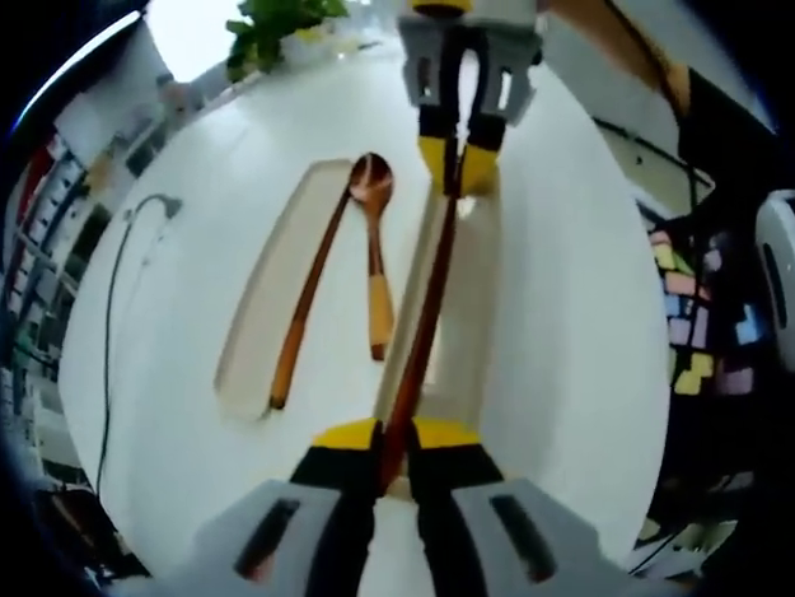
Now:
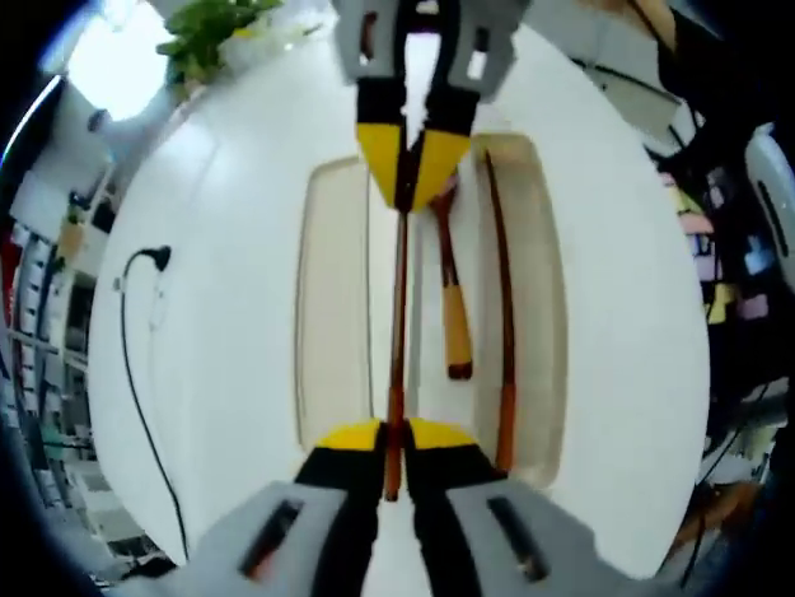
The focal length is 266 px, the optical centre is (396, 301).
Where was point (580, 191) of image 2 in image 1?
[550, 224]
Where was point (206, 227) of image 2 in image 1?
[217, 192]
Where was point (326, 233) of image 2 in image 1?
[302, 217]
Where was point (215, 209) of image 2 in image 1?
[229, 179]
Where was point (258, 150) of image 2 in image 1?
[281, 139]
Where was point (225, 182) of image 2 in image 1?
[246, 159]
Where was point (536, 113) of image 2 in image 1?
[532, 151]
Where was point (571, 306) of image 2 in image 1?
[503, 328]
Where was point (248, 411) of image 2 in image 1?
[191, 350]
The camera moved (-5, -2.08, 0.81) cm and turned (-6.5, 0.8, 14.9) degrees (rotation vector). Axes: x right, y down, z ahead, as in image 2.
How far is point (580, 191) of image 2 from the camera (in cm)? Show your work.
Same point in image 1: (550, 224)
Lens distortion: too large to triangulate
Depth ≈ 16.0 cm
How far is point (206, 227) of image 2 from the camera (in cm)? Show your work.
Same point in image 1: (217, 192)
Lens distortion: too large to triangulate
Depth ≈ 24.5 cm
